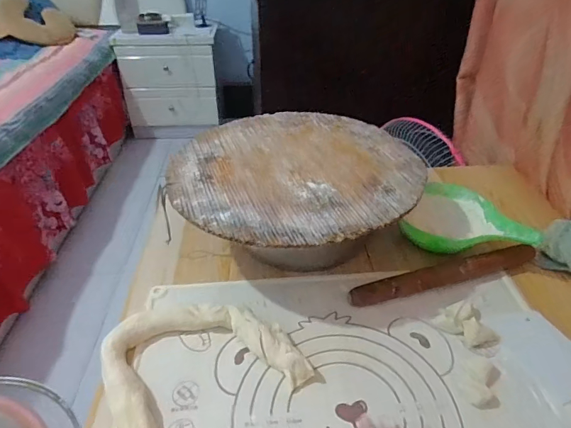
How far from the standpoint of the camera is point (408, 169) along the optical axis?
584mm

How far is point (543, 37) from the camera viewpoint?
0.688 m

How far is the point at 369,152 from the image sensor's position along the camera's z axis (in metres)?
0.624

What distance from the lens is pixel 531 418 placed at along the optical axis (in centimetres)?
42.4

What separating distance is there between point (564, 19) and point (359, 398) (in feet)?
2.091

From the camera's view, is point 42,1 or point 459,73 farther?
point 42,1

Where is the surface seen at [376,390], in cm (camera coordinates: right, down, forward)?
(10.0, 19.4, 45.3)

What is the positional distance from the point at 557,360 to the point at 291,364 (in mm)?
310

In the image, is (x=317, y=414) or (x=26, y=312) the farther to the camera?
(x=26, y=312)

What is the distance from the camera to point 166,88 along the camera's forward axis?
6.458 ft

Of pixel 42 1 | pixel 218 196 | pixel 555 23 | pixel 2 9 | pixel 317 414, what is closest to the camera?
pixel 317 414

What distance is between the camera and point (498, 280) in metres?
0.581

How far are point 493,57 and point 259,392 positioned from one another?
79.1 centimetres

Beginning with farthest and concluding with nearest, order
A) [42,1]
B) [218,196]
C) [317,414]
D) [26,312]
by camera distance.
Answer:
[42,1]
[26,312]
[218,196]
[317,414]

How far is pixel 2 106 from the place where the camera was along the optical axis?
1.235m

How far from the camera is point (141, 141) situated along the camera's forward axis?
6.673 feet

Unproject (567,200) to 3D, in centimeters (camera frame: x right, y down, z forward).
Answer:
(47.1, -2.3, 68.8)

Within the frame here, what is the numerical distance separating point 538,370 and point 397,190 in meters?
0.261

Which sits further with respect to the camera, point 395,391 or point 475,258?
point 475,258

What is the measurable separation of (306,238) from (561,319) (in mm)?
353

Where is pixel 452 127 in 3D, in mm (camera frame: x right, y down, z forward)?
(419, -216, 1030)

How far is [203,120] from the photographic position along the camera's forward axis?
205.2cm

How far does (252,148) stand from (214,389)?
0.348 m
